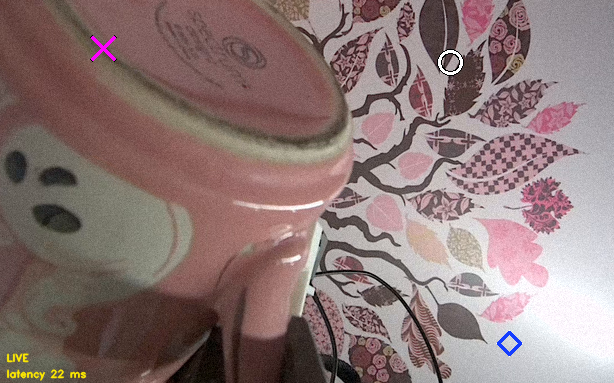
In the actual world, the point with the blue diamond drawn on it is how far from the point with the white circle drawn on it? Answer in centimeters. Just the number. 46.3
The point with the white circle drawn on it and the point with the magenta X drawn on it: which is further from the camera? point with the white circle drawn on it
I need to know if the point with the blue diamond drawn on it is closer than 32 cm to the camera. no
